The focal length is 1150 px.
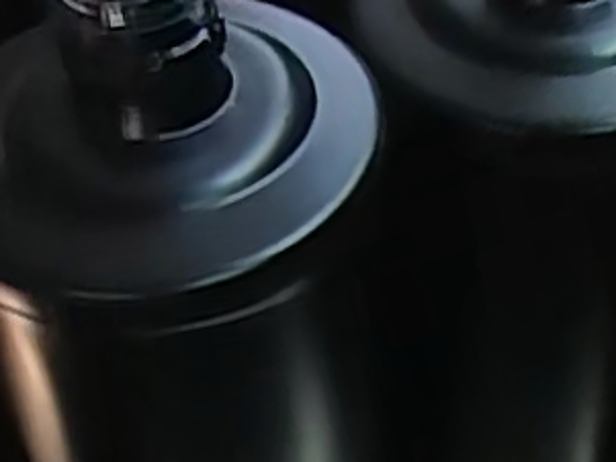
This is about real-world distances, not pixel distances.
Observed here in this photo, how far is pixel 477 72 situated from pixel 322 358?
3.52 inches

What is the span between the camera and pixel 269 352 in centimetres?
26.9

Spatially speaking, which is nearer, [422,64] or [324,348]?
[422,64]

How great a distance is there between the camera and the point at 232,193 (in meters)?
0.194

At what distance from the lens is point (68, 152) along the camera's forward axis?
0.196 metres

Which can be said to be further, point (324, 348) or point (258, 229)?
point (324, 348)

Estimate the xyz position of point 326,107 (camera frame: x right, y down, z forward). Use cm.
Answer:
(0.3, -2.2, 20.7)

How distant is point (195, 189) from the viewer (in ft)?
0.638

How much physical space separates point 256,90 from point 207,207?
0.087 ft

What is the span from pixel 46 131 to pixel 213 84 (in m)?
0.030

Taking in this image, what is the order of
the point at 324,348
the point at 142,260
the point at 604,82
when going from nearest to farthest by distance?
1. the point at 142,260
2. the point at 604,82
3. the point at 324,348

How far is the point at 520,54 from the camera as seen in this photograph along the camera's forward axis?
0.710ft

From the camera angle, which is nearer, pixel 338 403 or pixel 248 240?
pixel 248 240

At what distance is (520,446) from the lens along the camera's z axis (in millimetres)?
304

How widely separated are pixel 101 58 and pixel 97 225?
0.028 metres

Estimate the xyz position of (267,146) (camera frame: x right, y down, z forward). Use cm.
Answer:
(-0.7, -1.5, 19.8)

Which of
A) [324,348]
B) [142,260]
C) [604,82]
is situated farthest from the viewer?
[324,348]

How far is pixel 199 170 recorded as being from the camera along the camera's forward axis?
0.197 meters

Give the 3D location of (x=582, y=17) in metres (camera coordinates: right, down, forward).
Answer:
(0.053, -0.041, 0.218)

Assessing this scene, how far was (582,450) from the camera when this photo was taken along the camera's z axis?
30.7 cm

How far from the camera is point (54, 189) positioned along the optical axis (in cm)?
19.5

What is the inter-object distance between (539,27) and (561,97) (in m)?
0.016
